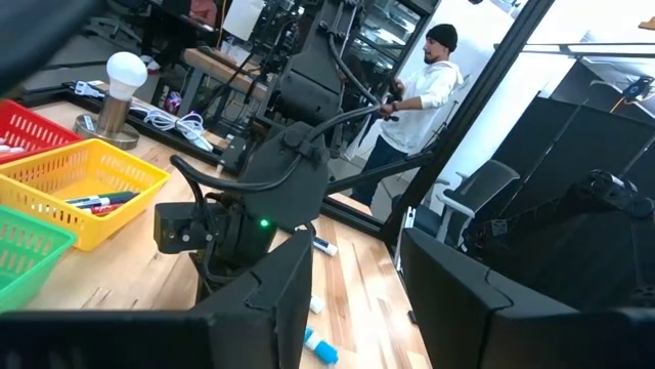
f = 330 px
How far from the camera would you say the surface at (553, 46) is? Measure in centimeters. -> approximately 316.5 centimeters
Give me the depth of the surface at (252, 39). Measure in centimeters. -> approximately 206.7 centimeters
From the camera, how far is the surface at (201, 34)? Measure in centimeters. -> approximately 353.4 centimeters
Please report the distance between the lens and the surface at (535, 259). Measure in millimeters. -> approximately 2219 millimeters
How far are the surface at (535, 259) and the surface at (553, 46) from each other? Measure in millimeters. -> approximately 2212 millimeters
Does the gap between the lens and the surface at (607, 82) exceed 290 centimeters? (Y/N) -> Y
